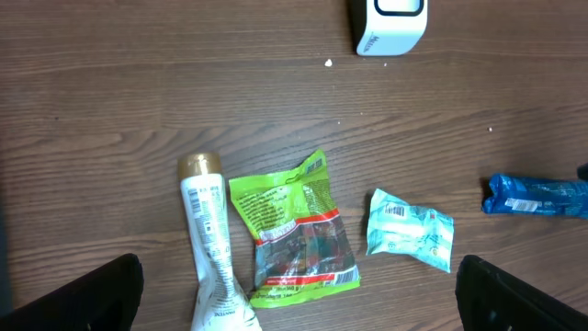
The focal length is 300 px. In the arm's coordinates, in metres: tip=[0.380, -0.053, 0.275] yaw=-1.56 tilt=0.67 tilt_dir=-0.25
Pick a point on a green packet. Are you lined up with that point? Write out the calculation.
Green packet: at (307, 269)
Where the gripper would land, going straight down: (247, 236)
Offset right in the image ≈ 0.069 m
Offset up in the image ≈ -0.036 m
Image right, in the arm's axes = (cos(yaw), sin(yaw)) = (cos(-1.56), sin(-1.56)) = (0.011, -1.000)
Image up, in the arm's axes = (-sin(yaw), cos(yaw)) = (1.000, 0.011)
Move = offset right · image right + offset up · image up = 0.069 · (0.011, -1.000) + (-0.036) · (1.000, 0.011) = (-0.035, -0.069) m
Goal = tip + move = (0.380, -0.053) + (-0.035, -0.069) = (0.345, -0.122) m
Distance to move = √((-0.035)² + (-0.069)²) = 0.077 m
Lined up (within 0.02 m)? 0.077 ≥ 0.02, so no
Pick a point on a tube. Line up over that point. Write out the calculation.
Tube: at (223, 311)
Where the gripper would land, going straight down: (247, 236)
Offset right in the image ≈ -0.024 m
Offset up in the image ≈ -0.071 m
Image right, in the arm's axes = (cos(yaw), sin(yaw)) = (cos(-1.56), sin(-1.56)) = (0.011, -1.000)
Image up, in the arm's axes = (-sin(yaw), cos(yaw)) = (1.000, 0.011)
Move = offset right · image right + offset up · image up = -0.024 · (0.011, -1.000) + (-0.071) · (1.000, 0.011) = (-0.071, 0.023) m
Goal = tip + move = (0.380, -0.053) + (-0.071, 0.023) = (0.309, -0.030) m
Distance to move = √((-0.071)² + 0.023²) = 0.075 m
Lined up to begin with (within 0.02 m)? 0.075 ≥ 0.02, so no
